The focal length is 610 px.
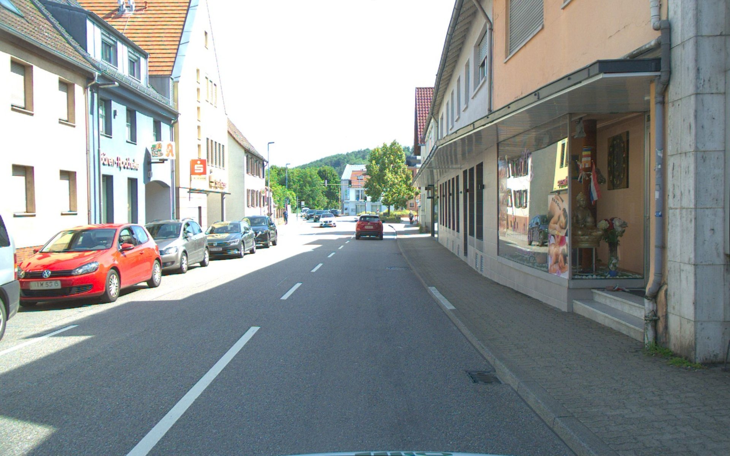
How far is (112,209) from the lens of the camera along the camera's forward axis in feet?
73.8

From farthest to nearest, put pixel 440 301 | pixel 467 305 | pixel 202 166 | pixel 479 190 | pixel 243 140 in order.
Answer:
pixel 243 140 > pixel 202 166 > pixel 479 190 > pixel 440 301 > pixel 467 305

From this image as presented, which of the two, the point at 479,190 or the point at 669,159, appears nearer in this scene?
the point at 669,159

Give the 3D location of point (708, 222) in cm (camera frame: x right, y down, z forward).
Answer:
(332, -2, 604)

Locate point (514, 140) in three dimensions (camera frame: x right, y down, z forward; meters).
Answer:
(3.04, -1.69, 13.01)

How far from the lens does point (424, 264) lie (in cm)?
1950

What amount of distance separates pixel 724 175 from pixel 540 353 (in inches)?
98.6

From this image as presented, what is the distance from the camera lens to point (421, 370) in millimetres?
6456

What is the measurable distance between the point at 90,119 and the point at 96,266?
35.8 feet

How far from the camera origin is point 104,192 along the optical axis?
70.9 ft

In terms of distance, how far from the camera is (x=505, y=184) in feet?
45.1

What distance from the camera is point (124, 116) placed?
2325 centimetres

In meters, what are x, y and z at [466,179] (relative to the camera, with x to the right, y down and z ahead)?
(3.13, -1.38, 20.07)

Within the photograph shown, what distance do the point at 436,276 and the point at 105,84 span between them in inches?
525

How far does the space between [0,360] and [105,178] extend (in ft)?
52.9

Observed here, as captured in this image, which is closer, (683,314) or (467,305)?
(683,314)

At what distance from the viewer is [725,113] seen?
19.5 ft

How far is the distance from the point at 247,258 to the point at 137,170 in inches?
232

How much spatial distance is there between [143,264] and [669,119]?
1089cm

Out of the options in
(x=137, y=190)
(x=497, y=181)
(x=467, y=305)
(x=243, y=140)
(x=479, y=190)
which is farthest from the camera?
(x=243, y=140)

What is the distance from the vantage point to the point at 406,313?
404 inches

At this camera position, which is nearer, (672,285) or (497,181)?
(672,285)

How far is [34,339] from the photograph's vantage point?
25.9ft
